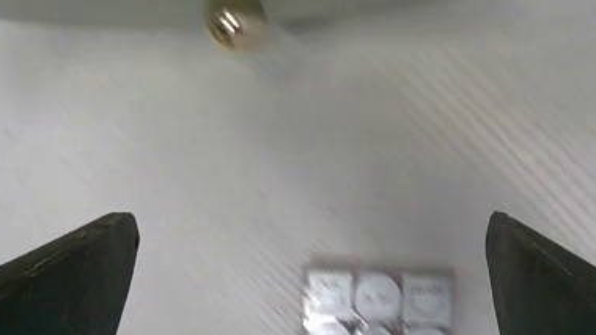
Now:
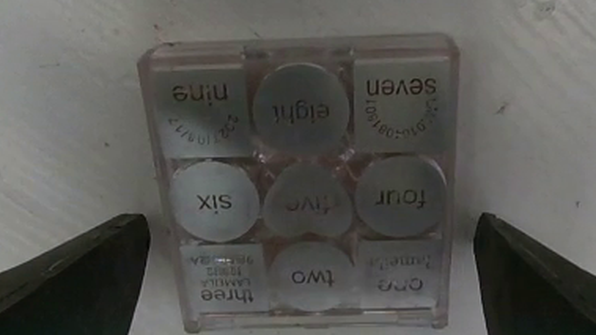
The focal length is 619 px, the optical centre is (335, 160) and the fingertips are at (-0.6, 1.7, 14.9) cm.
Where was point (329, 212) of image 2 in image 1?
out of view
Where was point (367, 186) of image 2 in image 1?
out of view
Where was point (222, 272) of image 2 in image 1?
out of view
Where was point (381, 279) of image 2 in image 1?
out of view
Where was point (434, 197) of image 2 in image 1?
out of view
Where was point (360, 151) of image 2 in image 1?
[406, 322]
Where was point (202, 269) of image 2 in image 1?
out of view
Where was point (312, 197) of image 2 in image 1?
out of view
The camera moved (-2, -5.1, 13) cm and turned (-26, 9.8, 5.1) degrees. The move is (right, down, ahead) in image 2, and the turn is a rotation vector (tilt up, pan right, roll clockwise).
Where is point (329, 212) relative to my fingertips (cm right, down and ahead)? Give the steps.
Match in image 1: out of view, so can't triangulate
Depth ≈ 13.5 cm
Right of the camera = (x - centre x) * depth / focal length = (329 - 335) * 13.5 / 619 = -0.1 cm
Down from the camera = (y - centre y) * depth / focal length = (212 - 160) * 13.5 / 619 = 1.1 cm
From the fingertips = (right, down, depth) - fingertips = (-0.1, 1.1, 13.5) - (-0.6, 1.7, 14.9) = (0.5, -0.6, -1.4) cm
Between the fingers? maybe
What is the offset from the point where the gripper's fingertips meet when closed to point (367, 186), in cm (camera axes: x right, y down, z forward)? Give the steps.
Match in image 1: out of view, so can't triangulate
Depth ≈ 13.3 cm
Right of the camera = (x - centre x) * depth / focal length = (367 - 335) * 13.3 / 619 = 0.7 cm
Down from the camera = (y - centre y) * depth / focal length = (186 - 160) * 13.3 / 619 = 0.6 cm
From the fingertips = (right, down, depth) - fingertips = (0.7, 0.6, 13.3) - (-0.6, 1.7, 14.9) = (1.3, -1.1, -1.6) cm
Between the fingers? no
